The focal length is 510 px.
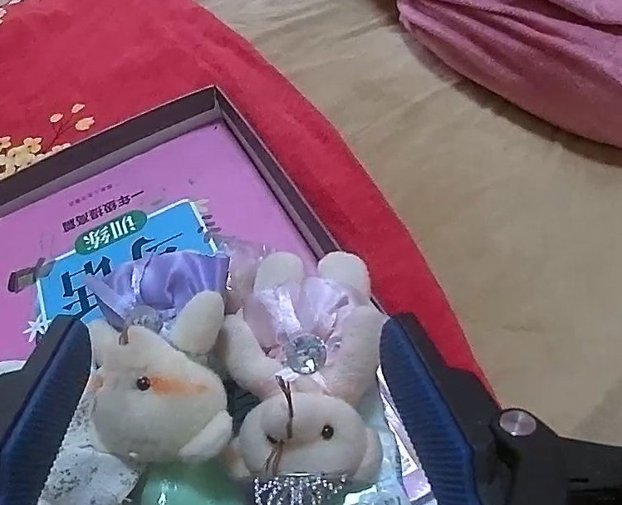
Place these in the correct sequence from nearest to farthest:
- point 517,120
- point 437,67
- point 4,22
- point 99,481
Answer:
point 99,481, point 517,120, point 437,67, point 4,22

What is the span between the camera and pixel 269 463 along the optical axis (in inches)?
6.62

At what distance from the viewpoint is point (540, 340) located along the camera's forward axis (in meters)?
0.250

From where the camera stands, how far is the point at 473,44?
13.06 inches

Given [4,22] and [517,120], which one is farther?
[4,22]

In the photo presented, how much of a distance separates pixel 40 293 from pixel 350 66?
0.952 feet

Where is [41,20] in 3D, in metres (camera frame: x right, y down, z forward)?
(-0.319, -0.275, 0.502)

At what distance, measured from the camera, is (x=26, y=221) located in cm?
31.7

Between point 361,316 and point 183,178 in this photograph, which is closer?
point 361,316

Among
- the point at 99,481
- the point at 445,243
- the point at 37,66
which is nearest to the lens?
the point at 99,481

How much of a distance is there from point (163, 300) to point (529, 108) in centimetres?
27.9

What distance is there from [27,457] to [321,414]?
0.364 ft

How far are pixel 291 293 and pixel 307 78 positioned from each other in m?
0.237

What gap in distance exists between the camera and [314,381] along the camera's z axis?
0.608 feet

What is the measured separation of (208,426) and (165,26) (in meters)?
0.418

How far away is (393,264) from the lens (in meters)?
0.270

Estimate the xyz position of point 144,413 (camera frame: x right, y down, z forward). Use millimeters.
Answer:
(-57, 58, 168)

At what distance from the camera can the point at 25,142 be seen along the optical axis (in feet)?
1.257

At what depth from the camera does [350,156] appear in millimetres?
310

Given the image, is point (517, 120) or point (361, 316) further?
point (517, 120)

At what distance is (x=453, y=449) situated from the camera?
0.084 m

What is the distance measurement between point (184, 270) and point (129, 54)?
32.5 centimetres

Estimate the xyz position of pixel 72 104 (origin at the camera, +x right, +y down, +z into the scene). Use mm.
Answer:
(-211, -130, 405)
